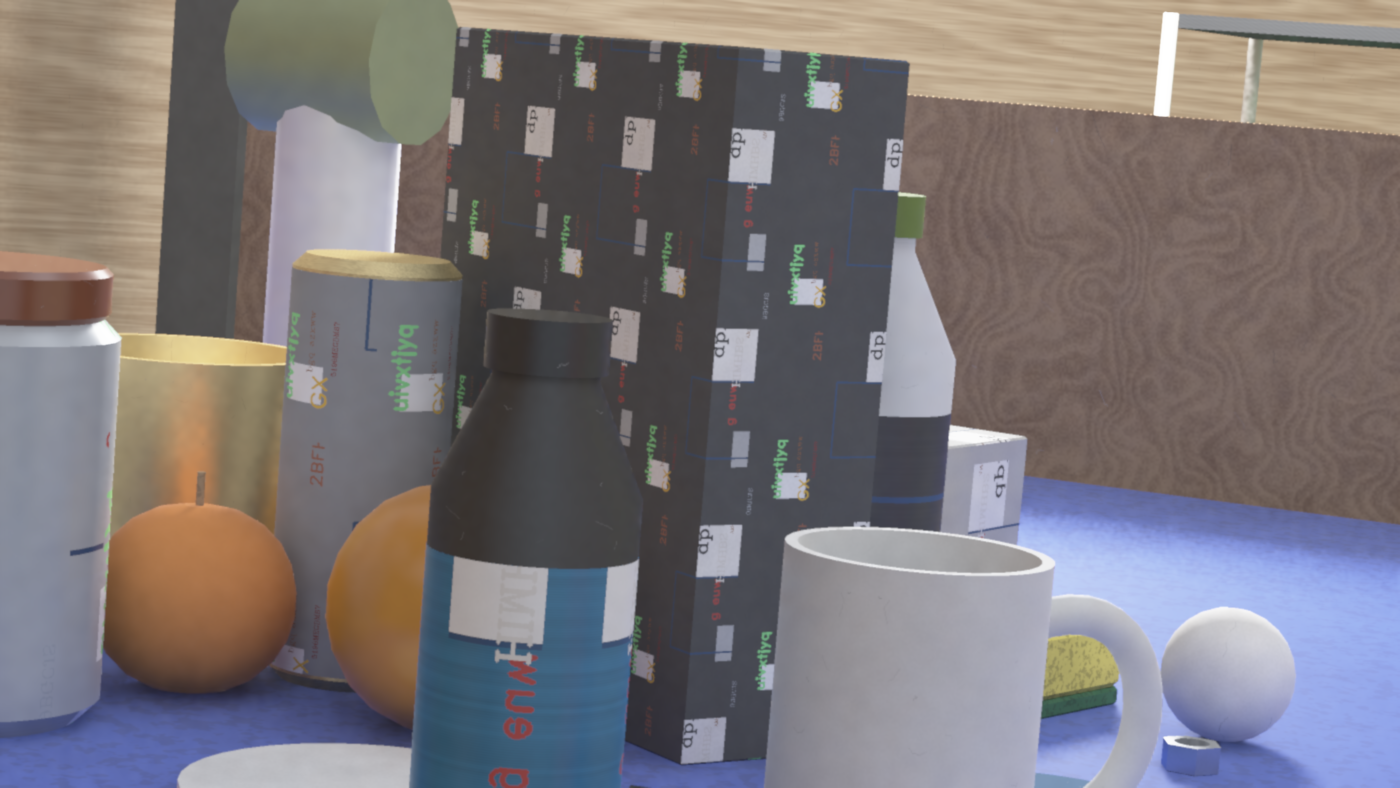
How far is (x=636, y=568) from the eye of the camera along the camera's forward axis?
0.714m

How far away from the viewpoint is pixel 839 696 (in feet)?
2.313

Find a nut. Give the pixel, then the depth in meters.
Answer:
(1190, 755), 0.907 meters

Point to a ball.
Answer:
(1227, 674)

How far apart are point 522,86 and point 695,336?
0.126m

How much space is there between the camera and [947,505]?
1.076 m

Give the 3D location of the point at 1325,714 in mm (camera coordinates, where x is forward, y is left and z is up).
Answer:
(1017, -212, -109)

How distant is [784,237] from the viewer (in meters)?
0.861

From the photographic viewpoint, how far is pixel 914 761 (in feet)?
2.300

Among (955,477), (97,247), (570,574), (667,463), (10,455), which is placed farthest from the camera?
(97,247)

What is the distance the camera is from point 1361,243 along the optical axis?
150.7cm

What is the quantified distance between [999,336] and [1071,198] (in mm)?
82

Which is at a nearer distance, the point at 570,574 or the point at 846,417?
the point at 570,574

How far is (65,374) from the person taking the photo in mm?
826

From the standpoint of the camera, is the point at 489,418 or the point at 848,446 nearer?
the point at 489,418

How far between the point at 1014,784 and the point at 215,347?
41.5 centimetres

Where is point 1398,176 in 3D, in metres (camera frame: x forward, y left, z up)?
(1.498, -0.349, 0.109)

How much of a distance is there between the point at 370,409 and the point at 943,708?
0.275m

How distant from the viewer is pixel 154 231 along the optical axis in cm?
376.7
